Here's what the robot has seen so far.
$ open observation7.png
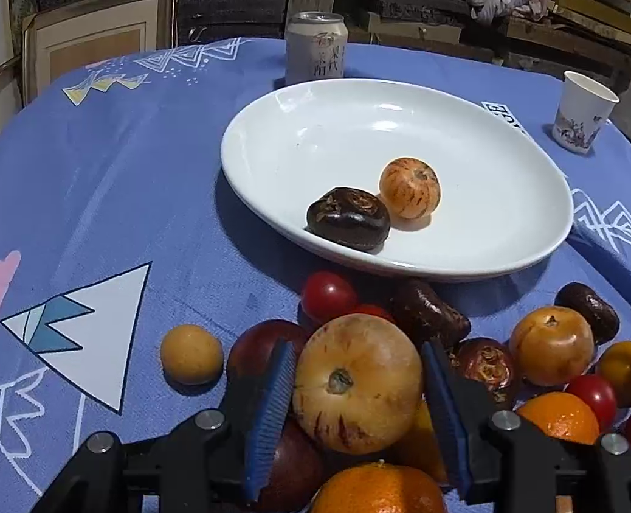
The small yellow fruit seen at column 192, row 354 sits 15.0 centimetres from the camera.
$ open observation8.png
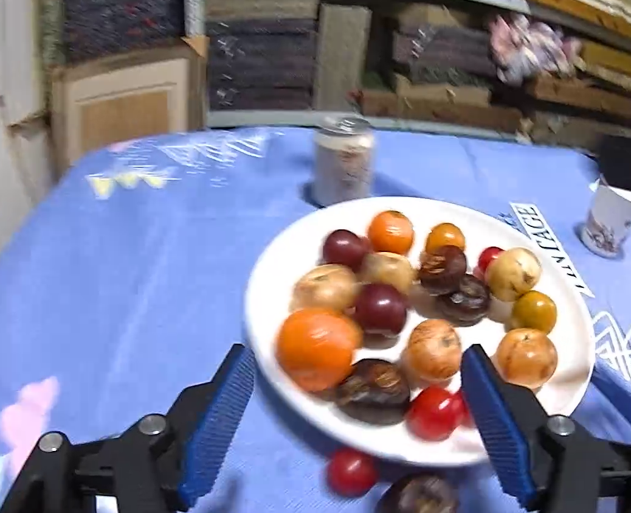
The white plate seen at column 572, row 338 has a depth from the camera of 22.7 centimetres.
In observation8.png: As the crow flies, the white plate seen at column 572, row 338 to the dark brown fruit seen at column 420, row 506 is 17.2 centimetres.
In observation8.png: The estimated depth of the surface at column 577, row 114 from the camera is 110.3 centimetres.
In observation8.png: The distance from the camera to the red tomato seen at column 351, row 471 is 16.9 centimetres.
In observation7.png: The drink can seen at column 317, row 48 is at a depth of 34.0 centimetres.
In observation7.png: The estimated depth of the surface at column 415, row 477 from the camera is 10.1 centimetres.
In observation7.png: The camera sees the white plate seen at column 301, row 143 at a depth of 29.3 centimetres.
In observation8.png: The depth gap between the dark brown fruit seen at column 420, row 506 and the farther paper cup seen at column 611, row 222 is 16.3 centimetres.
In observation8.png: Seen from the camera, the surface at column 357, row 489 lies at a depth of 16.7 centimetres.
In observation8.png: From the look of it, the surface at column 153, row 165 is 47.9 centimetres from the camera.
